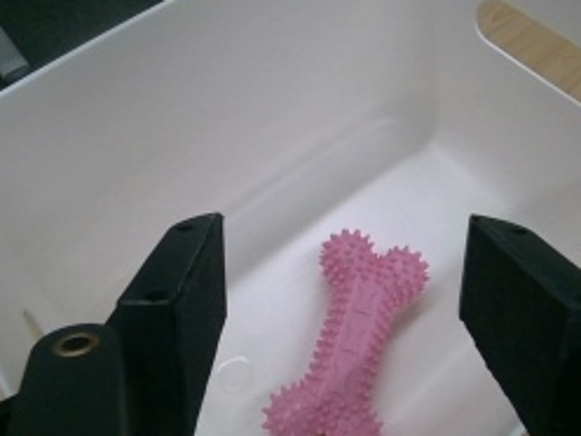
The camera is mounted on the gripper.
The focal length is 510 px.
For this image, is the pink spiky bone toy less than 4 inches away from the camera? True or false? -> false
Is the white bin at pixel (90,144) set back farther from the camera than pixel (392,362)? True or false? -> false
